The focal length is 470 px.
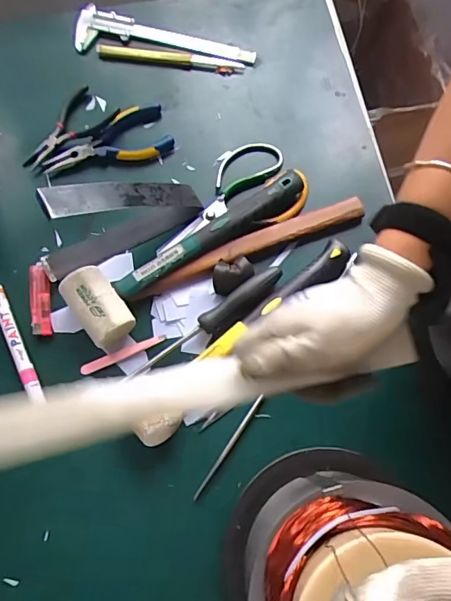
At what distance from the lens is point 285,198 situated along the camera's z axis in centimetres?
53.5

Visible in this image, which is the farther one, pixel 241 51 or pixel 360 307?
pixel 241 51

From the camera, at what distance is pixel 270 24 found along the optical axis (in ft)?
2.040

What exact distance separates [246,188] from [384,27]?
905mm

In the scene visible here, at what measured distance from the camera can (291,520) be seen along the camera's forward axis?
0.325 m

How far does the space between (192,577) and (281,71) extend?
0.585 meters

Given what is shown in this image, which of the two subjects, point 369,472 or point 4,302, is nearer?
point 369,472

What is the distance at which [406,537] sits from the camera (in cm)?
26.1

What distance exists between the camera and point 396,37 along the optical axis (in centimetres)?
119.5

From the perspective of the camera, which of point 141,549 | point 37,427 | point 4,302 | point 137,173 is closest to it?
point 37,427

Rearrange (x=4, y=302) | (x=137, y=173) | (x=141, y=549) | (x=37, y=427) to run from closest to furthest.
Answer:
(x=37, y=427), (x=141, y=549), (x=4, y=302), (x=137, y=173)

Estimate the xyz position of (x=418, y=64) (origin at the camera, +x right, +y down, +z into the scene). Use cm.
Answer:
(52.3, -64.2, 127.9)

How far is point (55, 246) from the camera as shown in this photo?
532 millimetres

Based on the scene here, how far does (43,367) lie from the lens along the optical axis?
1.600 ft

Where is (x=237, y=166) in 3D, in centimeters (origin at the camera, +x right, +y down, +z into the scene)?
(1.4, -16.0, 56.0)

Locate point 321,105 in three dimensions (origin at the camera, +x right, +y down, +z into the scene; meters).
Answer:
(0.121, -0.246, 0.593)

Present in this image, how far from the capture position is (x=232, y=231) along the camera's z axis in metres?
0.518

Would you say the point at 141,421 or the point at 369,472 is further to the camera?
the point at 369,472

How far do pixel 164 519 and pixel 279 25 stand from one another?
611 mm

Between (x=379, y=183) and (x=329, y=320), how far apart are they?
356mm

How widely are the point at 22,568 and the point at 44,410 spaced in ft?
0.801

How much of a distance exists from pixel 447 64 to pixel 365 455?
38.14 inches

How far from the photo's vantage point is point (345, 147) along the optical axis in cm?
58.1
